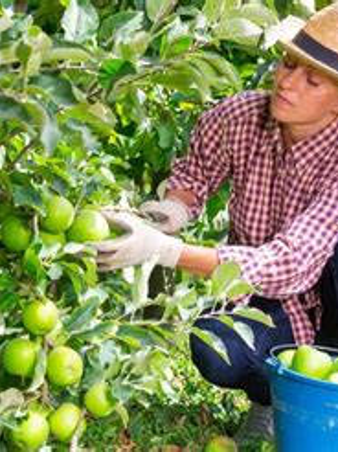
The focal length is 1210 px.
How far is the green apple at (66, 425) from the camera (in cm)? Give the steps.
Endpoints: (78, 406), (52, 437)
True size ~ 7.0 cm
Apparent size = sqrt((78 - 52)**2 + (437 - 406)**2) = 40 px
Distance from the camera = focal length * true size / apparent size = 1210 * 7.0 / 40 = 211.8 cm
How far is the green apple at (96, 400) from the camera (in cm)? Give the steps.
Endpoints: (92, 385), (105, 417)
True size ~ 6.0 cm
Apparent size = sqrt((105 - 92)**2 + (417 - 385)**2) = 35 px
Distance from the camera = focal length * true size / apparent size = 1210 * 6.0 / 35 = 207.4 cm
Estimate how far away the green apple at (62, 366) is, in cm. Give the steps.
Endpoints: (64, 345), (64, 387)
True size ~ 7.1 cm
Apparent size = 387 - 345 = 42 px
Distance from the camera = focal length * true size / apparent size = 1210 * 7.1 / 42 = 204.5 cm
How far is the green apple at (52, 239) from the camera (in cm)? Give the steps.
Endpoints: (39, 237), (65, 241)
True size ~ 4.4 cm
Apparent size = sqrt((65 - 39)**2 + (241 - 237)**2) = 26 px
Distance from the camera = focal length * true size / apparent size = 1210 * 4.4 / 26 = 204.8 cm
